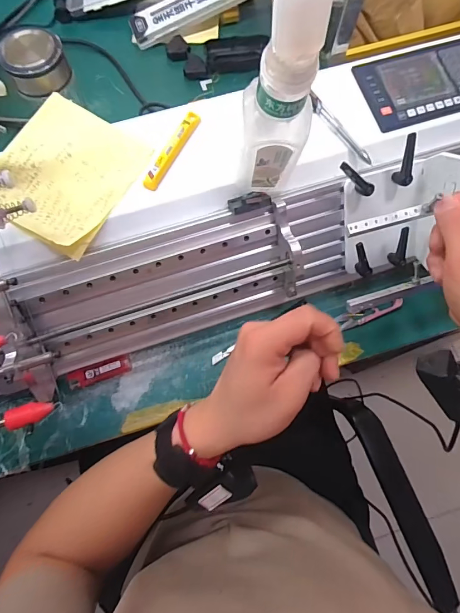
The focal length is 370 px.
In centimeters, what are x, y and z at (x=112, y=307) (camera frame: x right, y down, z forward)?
(-13.1, 0.1, 41.7)

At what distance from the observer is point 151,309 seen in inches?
16.53

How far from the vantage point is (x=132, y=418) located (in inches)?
18.33

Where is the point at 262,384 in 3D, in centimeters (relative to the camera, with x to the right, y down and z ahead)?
(2.5, 6.0, 28.9)

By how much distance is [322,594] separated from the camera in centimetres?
28.5

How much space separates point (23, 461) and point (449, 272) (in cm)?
49.8

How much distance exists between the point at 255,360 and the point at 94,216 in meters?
0.233

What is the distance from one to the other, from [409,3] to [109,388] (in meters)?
0.650

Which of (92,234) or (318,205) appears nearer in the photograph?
(92,234)

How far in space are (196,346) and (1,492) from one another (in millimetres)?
1050

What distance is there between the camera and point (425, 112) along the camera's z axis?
42.9 cm

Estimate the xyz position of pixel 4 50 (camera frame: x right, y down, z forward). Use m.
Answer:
(-0.244, -0.277, 0.405)

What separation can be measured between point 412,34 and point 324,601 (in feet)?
2.345

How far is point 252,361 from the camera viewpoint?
29.0 cm

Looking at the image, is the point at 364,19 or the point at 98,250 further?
the point at 364,19

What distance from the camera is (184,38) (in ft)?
2.068

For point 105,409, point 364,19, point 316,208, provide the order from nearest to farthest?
point 316,208 → point 105,409 → point 364,19

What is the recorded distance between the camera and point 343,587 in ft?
0.969

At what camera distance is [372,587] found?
0.987ft

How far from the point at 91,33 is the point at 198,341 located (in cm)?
57.7

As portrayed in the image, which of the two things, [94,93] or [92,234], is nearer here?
[92,234]

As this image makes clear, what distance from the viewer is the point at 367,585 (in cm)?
30.3

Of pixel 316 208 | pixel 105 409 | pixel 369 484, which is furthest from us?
pixel 369 484
